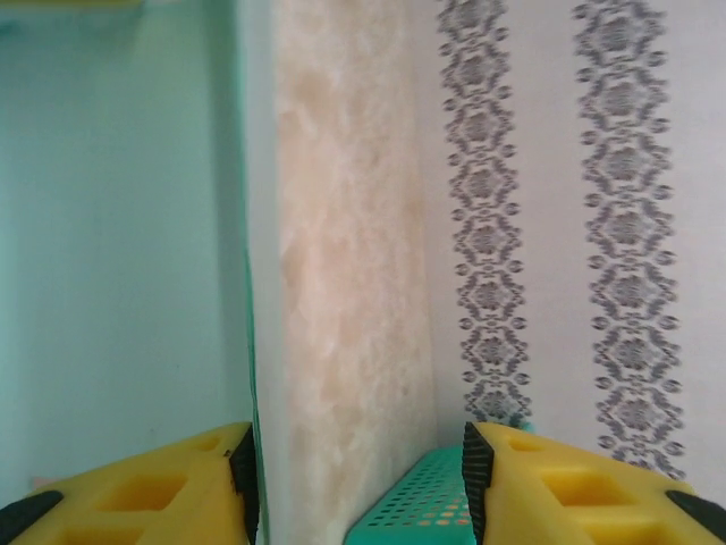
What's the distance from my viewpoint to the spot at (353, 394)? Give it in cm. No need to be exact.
35
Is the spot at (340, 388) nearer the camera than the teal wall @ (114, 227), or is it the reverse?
teal wall @ (114, 227)
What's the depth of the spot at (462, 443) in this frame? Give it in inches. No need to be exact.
20
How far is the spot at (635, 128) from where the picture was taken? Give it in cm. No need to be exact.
40
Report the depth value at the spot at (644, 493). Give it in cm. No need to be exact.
6
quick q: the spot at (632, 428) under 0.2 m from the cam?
no
